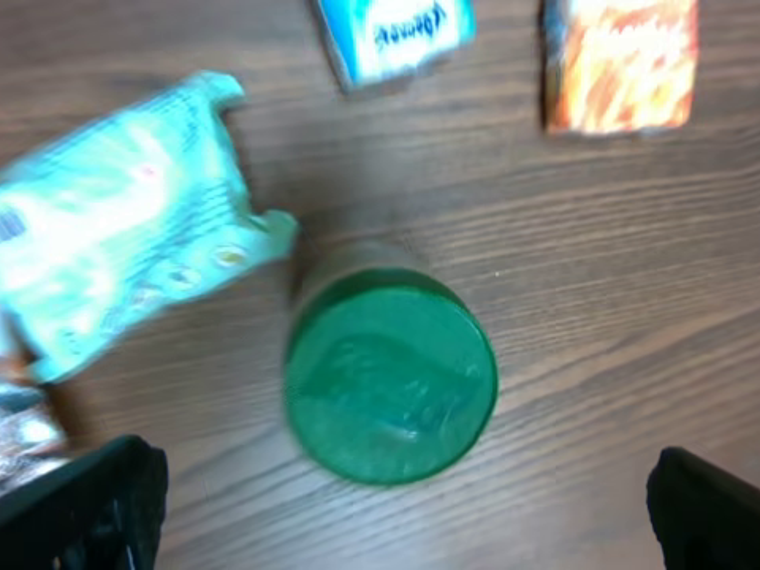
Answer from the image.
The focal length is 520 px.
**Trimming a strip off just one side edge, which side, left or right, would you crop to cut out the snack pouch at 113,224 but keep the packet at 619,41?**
Left.

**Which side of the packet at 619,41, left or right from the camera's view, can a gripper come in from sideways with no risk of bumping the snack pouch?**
Right.

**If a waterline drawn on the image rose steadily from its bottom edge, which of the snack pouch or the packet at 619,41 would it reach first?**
The snack pouch.

